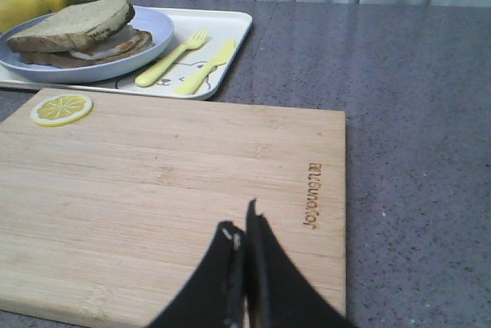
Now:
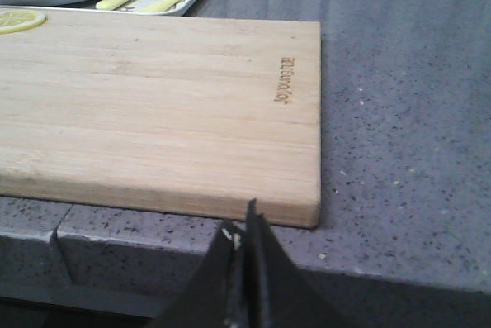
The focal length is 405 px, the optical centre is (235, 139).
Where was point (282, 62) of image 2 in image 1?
[310, 169]
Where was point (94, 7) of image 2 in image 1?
[134, 83]
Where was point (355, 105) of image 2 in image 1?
[377, 217]
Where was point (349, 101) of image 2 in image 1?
[372, 211]
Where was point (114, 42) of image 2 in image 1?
[156, 139]
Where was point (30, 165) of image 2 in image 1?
[98, 304]
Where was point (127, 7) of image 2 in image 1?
[164, 80]
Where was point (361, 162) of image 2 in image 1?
[382, 293]
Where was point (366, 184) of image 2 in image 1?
[386, 322]
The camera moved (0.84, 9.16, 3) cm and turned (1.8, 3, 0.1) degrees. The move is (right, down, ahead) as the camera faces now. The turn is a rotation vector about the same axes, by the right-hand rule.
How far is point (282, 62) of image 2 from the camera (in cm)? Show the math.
Same point in image 1: (310, 169)
Lens distortion: small
With the camera's turn undone = (310, 169) rotated by (-1.8, -3, -0.1) degrees = (288, 181)
Parallax in y = 181 − 62 = 119 px
Pixels from centre = 181 − 139 = 42 px
Depth = (focal length × move down − pixels from centre × move ahead) ÷ parallax = (405 × 9.16 − 42 × 3) ÷ 119 = (3709.8 − 126) ÷ 119 = 3583.8 ÷ 119 = 30.1 cm
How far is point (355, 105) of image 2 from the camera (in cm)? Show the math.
Same point in image 1: (377, 217)
Lens distortion: small
With the camera's turn undone = (377, 217) rotated by (-1.8, -3, -0.1) degrees = (355, 229)
Parallax in y = 229 − 105 = 124 px
Pixels from centre = 229 − 139 = 90 px
Depth = (focal length × move down − pixels from centre × move ahead) ÷ parallax = (405 × 9.16 − 90 × 3) ÷ 124 = (3709.8 − 270) ÷ 124 = 3439.8 ÷ 124 = 27.7 cm
